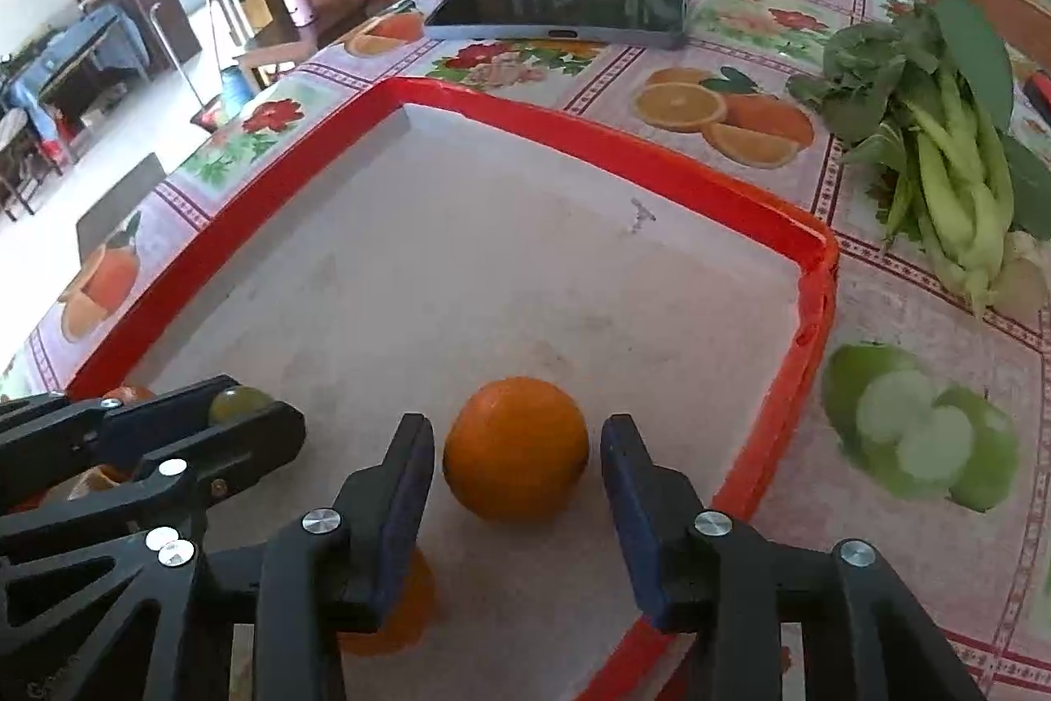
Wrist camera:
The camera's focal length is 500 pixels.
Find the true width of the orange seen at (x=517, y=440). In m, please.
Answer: 0.03
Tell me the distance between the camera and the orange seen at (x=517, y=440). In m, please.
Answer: 0.11
